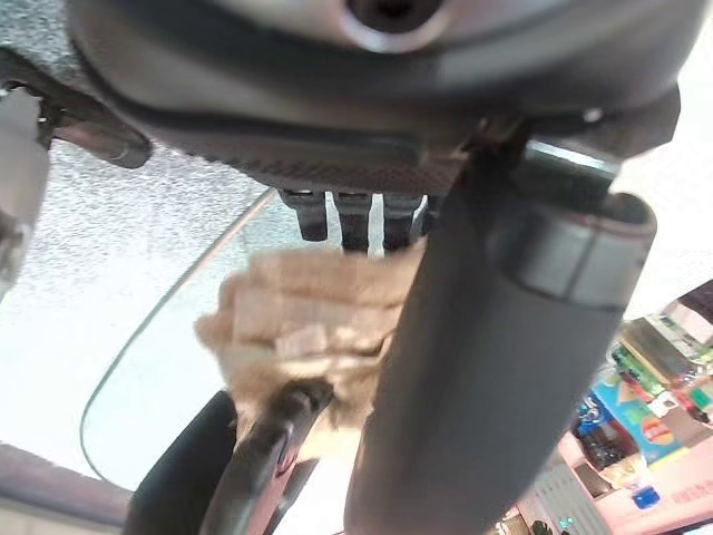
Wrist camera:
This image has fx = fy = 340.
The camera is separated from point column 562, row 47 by 3.9cm.
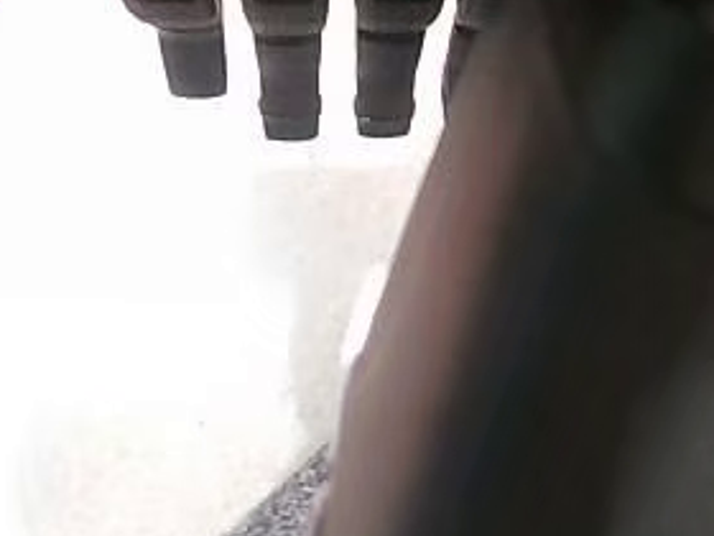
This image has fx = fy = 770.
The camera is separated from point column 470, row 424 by 6.7cm.
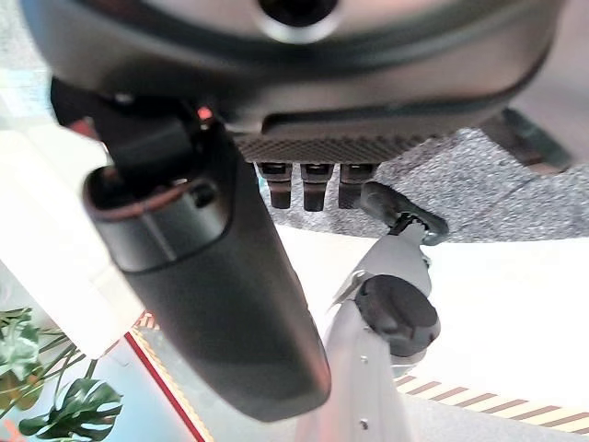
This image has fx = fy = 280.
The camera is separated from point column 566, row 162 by 10.2cm.
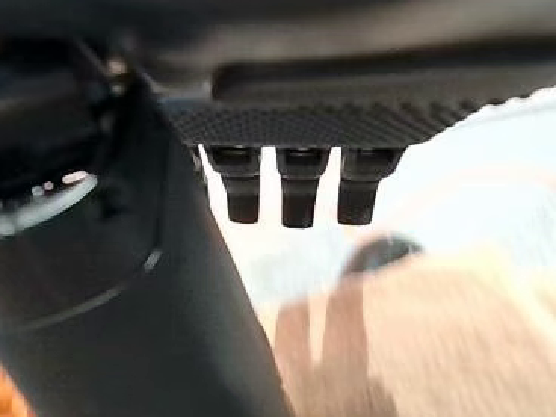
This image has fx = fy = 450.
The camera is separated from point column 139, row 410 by 6.1cm.
